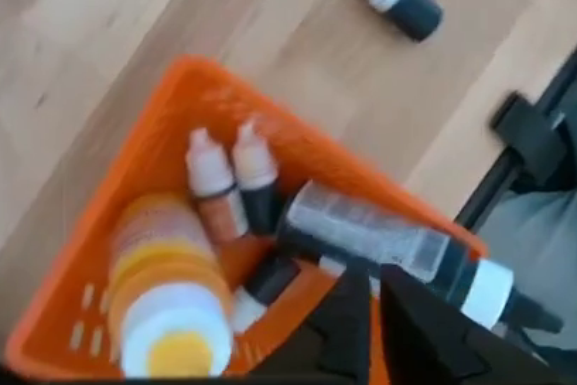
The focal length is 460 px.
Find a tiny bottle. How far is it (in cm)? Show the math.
Pixel: (212, 183)
Edge pixels: (195, 131), (231, 240)
Size in the image = sqrt((231 - 195)^2 + (240 - 131)^2) = 115 px
Real size ≈ 4.4 cm
Distance from the camera = focal length * real size / size in the image = 460 * 4.4 / 115 = 17.6 cm
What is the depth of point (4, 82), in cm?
16.4
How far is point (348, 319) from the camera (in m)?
0.076
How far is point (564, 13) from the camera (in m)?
0.252
